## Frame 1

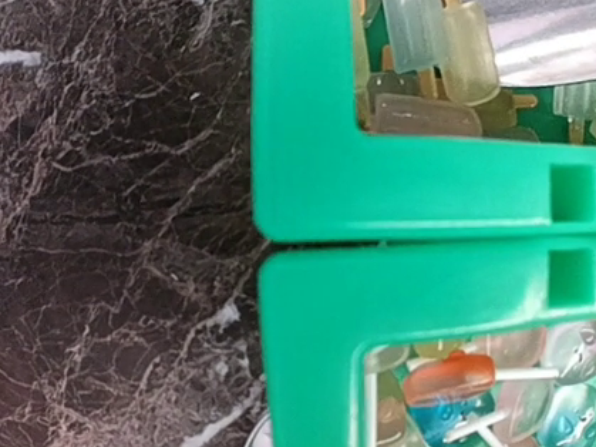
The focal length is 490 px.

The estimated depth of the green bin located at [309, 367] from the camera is 4.9 cm.
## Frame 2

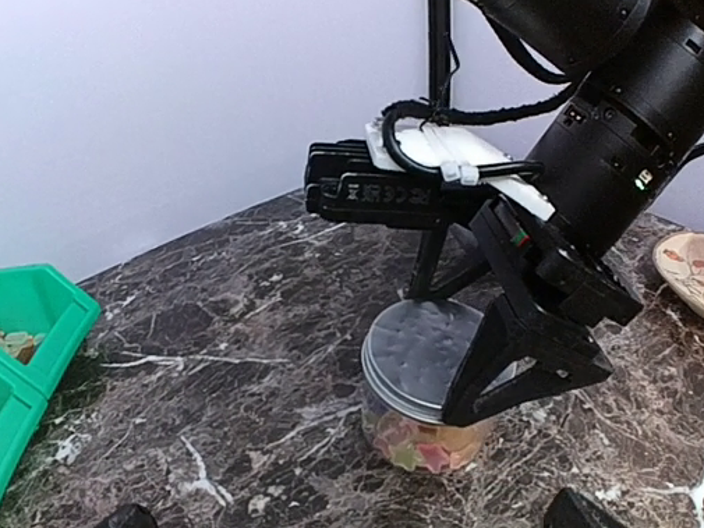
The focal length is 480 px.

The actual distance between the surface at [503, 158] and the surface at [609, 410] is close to 23.1 cm.
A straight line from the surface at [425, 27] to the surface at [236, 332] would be 65.8 cm long.
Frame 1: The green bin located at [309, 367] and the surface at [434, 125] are 8.9 cm apart.
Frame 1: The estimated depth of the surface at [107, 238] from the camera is 14.5 cm.
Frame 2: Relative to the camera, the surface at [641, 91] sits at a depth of 15.3 cm.
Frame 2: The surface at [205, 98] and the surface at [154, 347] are 33.1 cm apart.
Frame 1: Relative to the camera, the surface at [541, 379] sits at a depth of 12.9 cm.
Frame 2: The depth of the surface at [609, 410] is 30.9 cm.
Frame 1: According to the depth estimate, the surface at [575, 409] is 13.4 cm from the camera.
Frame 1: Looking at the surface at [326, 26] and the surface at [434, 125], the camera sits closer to the surface at [326, 26].
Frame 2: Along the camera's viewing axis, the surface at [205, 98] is 56.5 cm out.
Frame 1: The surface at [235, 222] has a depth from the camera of 14.6 cm.
